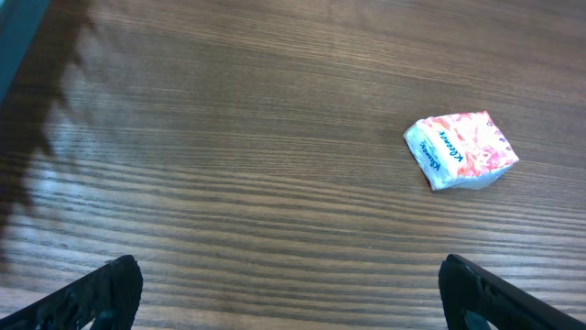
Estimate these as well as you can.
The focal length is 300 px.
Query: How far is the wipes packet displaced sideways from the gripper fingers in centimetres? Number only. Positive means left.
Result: -12.8
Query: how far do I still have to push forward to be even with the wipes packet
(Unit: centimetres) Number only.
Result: 13.8
